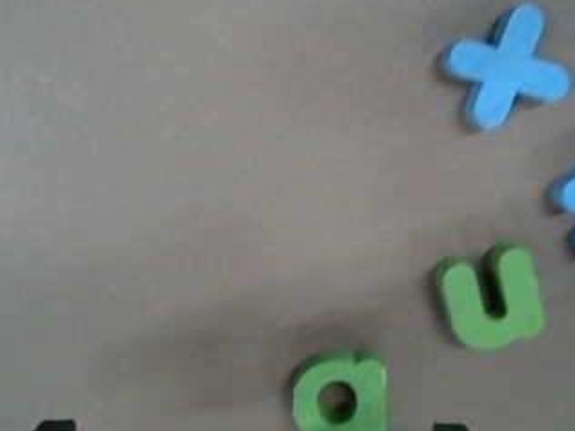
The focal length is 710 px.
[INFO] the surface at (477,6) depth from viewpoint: 16.9 centimetres
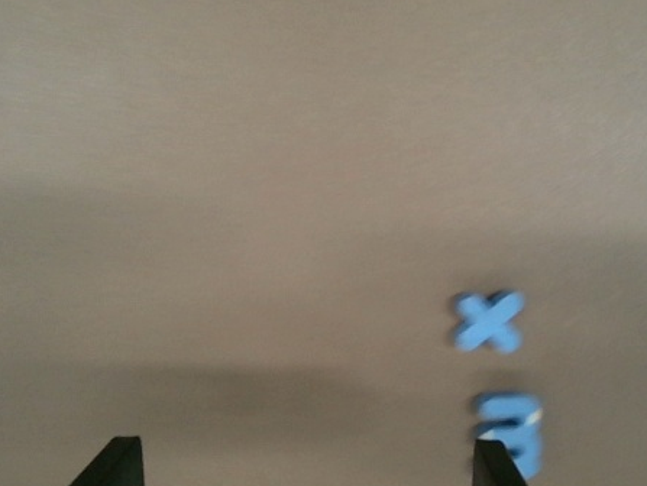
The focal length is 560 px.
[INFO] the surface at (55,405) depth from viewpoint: 22.7 centimetres
